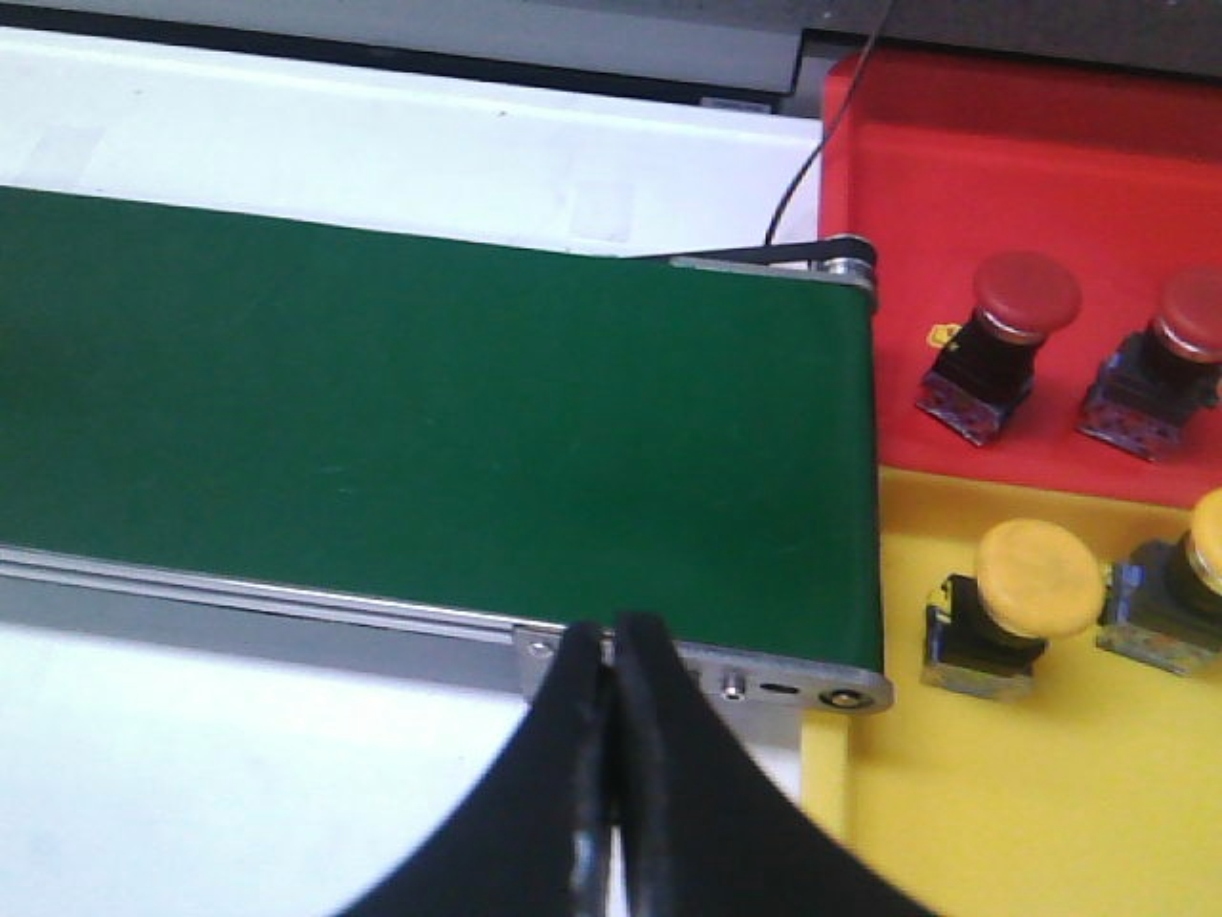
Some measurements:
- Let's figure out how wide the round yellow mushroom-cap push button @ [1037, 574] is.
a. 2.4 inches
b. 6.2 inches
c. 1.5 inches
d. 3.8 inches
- c
